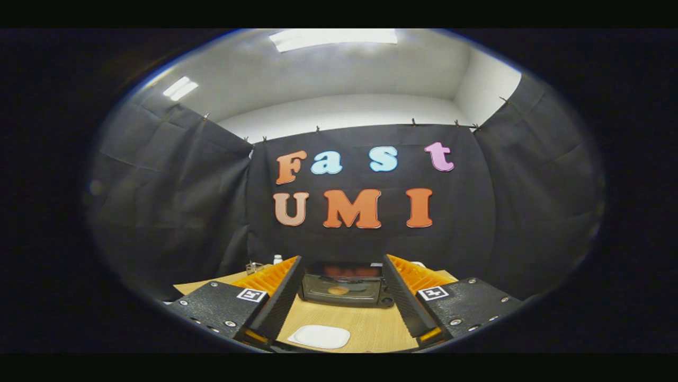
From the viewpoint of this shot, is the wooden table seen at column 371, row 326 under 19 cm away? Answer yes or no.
no
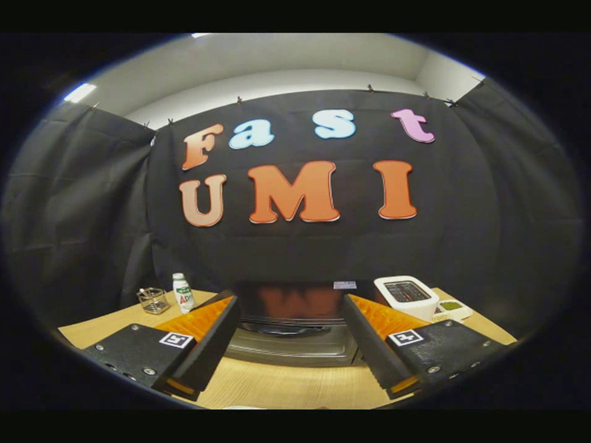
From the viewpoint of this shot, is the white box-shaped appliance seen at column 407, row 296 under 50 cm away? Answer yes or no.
yes
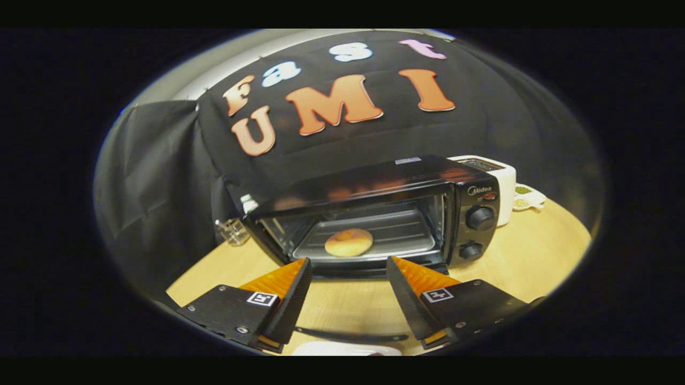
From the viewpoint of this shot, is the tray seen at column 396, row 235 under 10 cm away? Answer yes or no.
no
